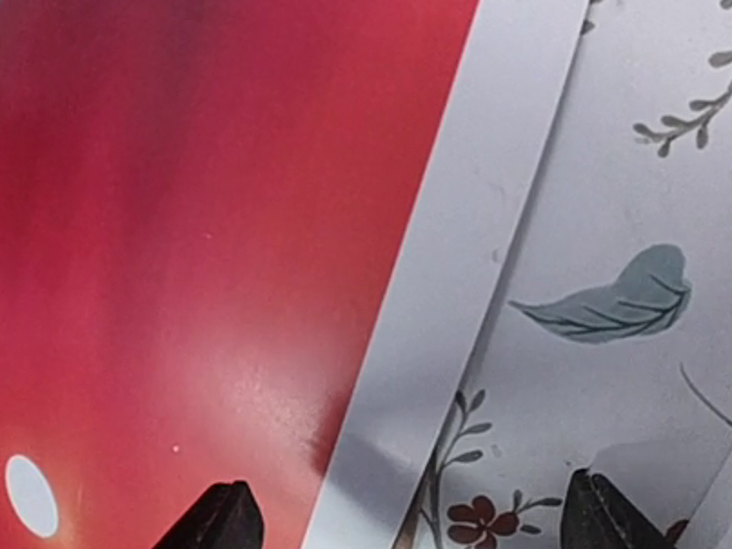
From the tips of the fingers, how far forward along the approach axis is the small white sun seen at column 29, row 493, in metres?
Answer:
0.029m
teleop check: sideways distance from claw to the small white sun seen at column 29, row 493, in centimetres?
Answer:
10.6cm to the left
